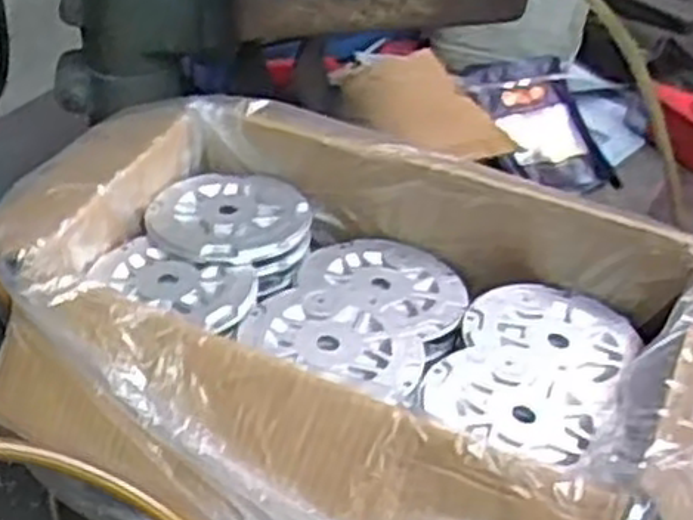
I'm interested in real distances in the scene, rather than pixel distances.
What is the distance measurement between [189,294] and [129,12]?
1.095ft

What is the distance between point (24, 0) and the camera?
1357 millimetres

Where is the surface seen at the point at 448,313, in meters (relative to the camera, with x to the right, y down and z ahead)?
(0.077, 0.043, 0.762)

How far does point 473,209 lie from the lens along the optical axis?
31.12 inches

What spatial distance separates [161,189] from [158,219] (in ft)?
0.151

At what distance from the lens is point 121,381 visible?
0.619 m

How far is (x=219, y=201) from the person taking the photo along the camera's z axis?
81.3 centimetres

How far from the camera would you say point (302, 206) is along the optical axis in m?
0.818

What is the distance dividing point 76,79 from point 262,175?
0.243 m

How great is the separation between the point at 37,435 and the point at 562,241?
42.8 cm

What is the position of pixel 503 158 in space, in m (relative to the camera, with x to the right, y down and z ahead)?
(0.159, -0.103, 1.052)

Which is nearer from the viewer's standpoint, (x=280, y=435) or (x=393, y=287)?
(x=280, y=435)

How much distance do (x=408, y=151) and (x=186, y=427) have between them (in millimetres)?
314

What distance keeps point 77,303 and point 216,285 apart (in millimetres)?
121

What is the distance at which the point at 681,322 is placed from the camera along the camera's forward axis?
26.12 inches

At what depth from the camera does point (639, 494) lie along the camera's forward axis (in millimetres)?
545

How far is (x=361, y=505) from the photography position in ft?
1.898

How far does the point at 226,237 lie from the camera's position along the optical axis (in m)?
0.774

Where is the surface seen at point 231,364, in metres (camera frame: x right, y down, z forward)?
(-0.077, 0.069, 0.622)
